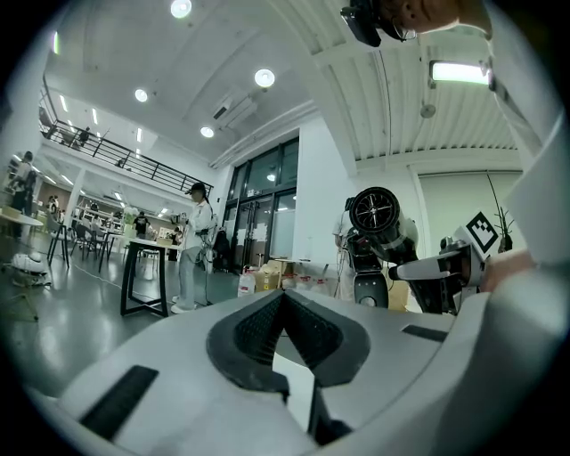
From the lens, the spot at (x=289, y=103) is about 3.45 m away.
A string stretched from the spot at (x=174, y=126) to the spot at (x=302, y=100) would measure 5.05 m.
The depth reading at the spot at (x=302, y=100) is 3.30 m.
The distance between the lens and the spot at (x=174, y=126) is 3.81 m.
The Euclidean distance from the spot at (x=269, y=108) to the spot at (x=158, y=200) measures 5.61 m.
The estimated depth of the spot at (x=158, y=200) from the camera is 4.34 m.
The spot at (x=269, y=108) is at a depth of 3.66 m.
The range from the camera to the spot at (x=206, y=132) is 3.99 m.
